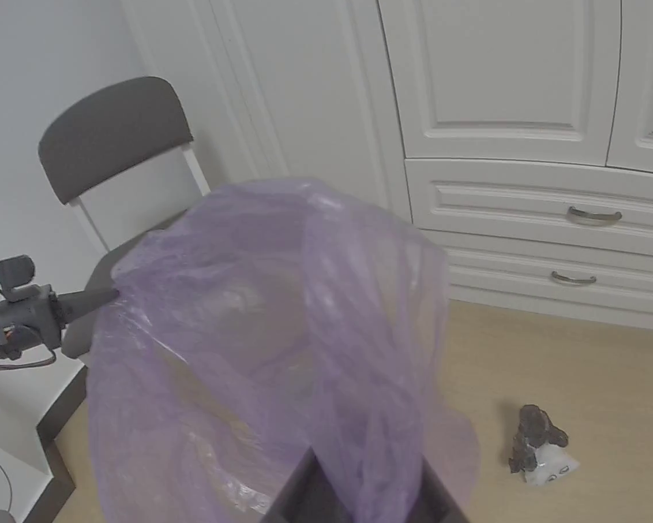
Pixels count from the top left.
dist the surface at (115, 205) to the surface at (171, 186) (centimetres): 24.7
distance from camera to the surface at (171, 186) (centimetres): 117.2
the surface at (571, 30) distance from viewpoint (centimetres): 29.0
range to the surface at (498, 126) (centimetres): 46.3
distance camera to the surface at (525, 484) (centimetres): 42.4
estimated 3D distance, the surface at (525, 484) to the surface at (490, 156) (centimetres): 65.4
